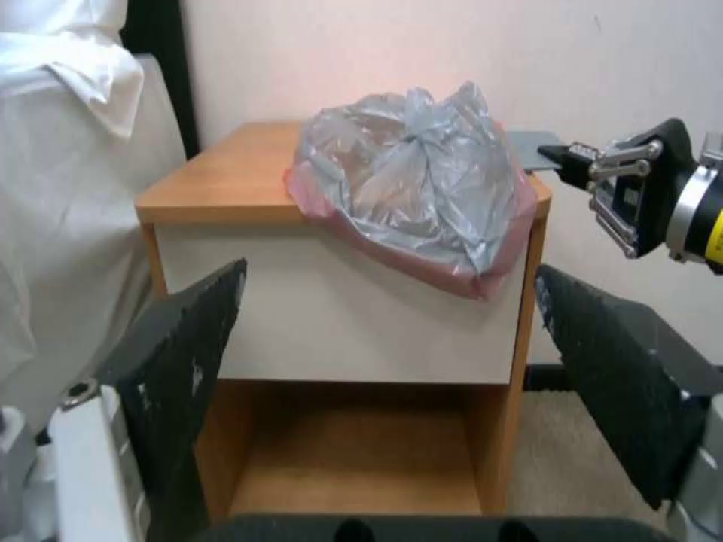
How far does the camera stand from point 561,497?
607 millimetres

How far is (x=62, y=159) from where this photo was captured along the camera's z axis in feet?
1.13

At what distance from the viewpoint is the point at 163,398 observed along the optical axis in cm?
8.0

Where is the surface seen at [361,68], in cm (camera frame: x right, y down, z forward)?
(0.3, -24.4, 59.6)

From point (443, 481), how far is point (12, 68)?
24.90 inches

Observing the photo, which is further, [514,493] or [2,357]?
[514,493]

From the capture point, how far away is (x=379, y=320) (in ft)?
1.22

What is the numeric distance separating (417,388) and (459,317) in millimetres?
357

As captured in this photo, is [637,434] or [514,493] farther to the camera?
[514,493]

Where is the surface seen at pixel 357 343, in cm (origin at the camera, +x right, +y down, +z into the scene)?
(-0.3, 6.0, 38.4)

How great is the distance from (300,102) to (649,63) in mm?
559

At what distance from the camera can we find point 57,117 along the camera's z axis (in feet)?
1.14

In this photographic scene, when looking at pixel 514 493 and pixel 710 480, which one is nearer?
pixel 710 480

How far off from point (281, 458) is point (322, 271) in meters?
0.34

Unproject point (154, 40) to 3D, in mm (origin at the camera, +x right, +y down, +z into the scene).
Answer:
(-316, -262, 555)

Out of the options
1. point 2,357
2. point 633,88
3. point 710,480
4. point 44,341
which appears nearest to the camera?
point 710,480

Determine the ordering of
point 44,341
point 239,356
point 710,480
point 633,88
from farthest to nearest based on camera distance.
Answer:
point 633,88, point 239,356, point 44,341, point 710,480

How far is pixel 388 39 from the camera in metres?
0.58

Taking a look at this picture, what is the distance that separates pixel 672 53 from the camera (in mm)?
553

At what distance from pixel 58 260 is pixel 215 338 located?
31.8 cm

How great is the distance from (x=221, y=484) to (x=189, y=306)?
492mm

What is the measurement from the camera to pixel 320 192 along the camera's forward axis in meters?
0.30

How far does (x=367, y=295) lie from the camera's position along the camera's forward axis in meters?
0.36
